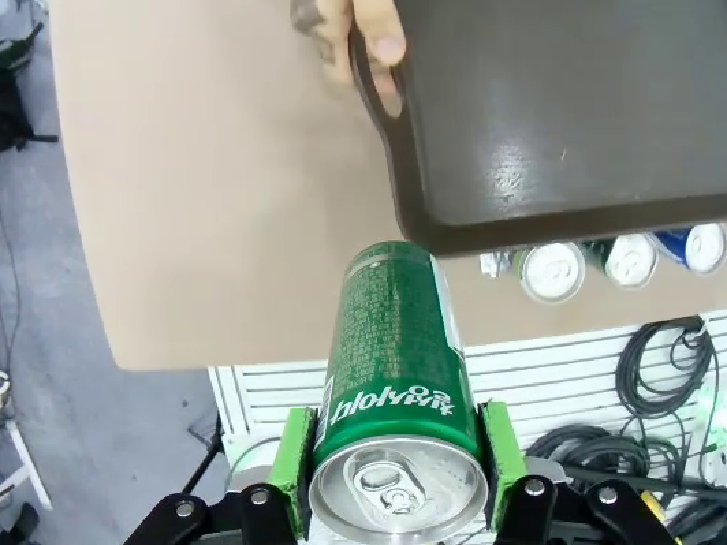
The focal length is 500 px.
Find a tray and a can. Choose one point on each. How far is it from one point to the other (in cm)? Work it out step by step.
Tray: pixel (578, 85), depth ≈ 30.7 cm
Can: pixel (399, 481), depth ≈ 11.6 cm
Difference in the image plane ≈ 25.6 cm
Depth difference = 30.7 − 11.6 = 19.1 cm
Distance = √(difference in the image plane² + depth difference²) = √(25.6² + 19.1²) = 31.9 cm
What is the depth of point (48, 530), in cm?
215.6
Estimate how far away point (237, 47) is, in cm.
51.0
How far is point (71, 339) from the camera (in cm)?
175.0
